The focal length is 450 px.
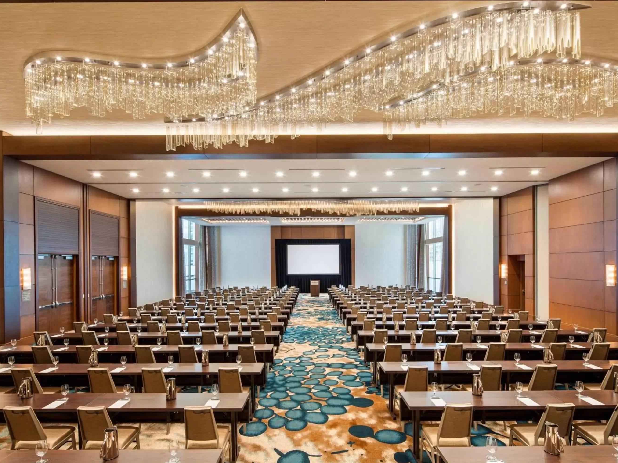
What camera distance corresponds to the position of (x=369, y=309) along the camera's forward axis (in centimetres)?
1406

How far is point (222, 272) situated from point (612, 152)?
24.8 meters

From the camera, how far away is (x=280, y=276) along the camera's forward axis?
101 ft

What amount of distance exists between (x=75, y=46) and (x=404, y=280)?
27.1 meters

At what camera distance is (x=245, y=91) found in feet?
20.7

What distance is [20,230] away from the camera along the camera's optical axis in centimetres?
990

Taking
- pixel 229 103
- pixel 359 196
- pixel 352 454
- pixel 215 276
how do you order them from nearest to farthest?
1. pixel 352 454
2. pixel 229 103
3. pixel 359 196
4. pixel 215 276

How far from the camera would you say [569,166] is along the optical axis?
11.0m

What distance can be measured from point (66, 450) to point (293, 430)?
2777 mm

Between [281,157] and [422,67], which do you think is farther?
[281,157]

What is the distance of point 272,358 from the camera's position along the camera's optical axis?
29.2 feet

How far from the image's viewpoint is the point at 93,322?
1274 cm

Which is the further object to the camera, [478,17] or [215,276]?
[215,276]

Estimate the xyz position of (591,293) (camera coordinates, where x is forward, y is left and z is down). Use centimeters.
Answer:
(1070, -676, 150)

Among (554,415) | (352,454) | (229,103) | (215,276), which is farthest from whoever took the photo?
(215,276)

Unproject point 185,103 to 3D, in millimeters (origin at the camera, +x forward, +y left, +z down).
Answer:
(6609, 1810, -1874)

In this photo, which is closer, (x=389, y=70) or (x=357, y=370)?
(x=389, y=70)

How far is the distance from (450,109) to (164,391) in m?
5.70

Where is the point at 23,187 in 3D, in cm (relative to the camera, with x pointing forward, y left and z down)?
(1010, 634, -98)

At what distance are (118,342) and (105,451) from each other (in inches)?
235

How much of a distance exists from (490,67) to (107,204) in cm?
1288

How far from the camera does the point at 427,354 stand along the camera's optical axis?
27.0ft

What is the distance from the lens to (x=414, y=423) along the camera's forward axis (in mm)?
4847
